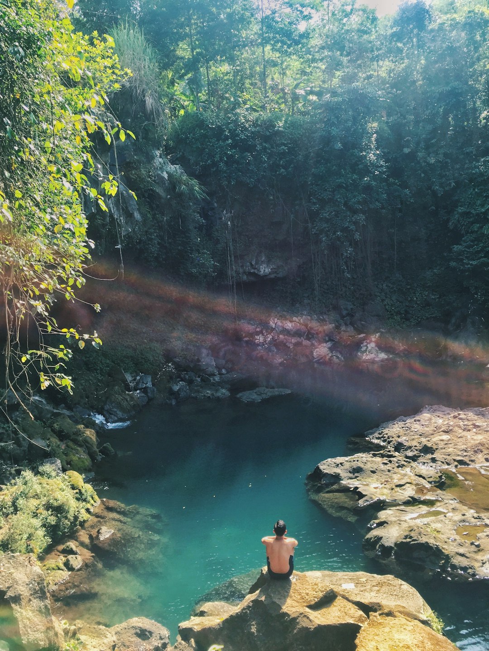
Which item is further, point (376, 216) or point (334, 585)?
point (376, 216)

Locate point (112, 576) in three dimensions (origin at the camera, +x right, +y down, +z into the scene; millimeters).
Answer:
(-1920, 3658, 6738)

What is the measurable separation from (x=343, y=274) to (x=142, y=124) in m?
11.6

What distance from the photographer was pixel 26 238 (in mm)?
4293

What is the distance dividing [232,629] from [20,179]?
4.77 m

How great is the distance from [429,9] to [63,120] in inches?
968

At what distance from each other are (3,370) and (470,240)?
1797 cm

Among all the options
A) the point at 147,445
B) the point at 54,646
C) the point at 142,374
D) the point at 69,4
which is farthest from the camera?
the point at 142,374

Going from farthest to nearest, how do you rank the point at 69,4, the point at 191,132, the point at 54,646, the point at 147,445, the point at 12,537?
the point at 191,132, the point at 147,445, the point at 12,537, the point at 54,646, the point at 69,4

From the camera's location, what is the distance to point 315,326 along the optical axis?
21.9m

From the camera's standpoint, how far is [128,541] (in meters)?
7.64

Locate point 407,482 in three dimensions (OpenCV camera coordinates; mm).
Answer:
(3185, 3070, 9039)

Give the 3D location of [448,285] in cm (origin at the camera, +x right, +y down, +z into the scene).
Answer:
(945, -188, 2147)

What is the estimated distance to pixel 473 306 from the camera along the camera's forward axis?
19000 mm

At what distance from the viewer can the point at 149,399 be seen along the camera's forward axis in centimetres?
1658

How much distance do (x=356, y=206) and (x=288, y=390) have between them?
938 cm

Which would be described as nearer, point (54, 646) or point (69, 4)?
point (69, 4)

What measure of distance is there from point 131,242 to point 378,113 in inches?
541

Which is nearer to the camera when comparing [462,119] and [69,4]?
[69,4]

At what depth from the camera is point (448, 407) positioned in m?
13.6

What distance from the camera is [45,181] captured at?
169 inches

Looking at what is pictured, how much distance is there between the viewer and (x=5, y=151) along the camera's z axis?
13.0ft

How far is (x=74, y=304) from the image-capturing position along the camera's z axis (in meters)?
17.1
